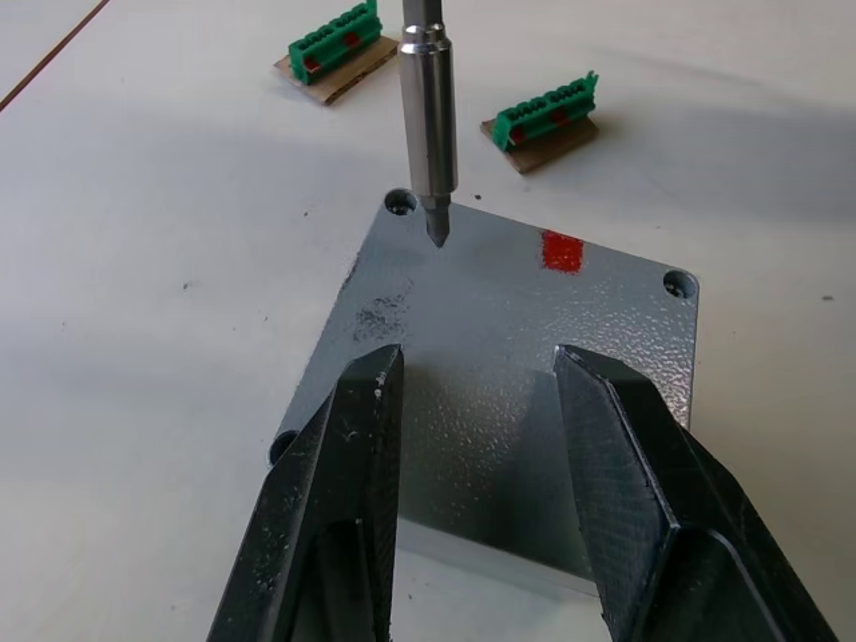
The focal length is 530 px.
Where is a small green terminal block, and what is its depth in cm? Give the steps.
Pixel: (563, 106)
Opposite edges: (492, 136), (594, 91)
Size in the image = √((594 − 492)² + (136 − 91)²) = 111 px
Actual size ≈ 4.5 cm
Distance = focal length × actual size ÷ size in the image = 530 × 4.5 ÷ 111 = 21.5 cm
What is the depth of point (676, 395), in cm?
10.8
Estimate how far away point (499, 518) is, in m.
0.09
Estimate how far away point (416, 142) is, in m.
0.09
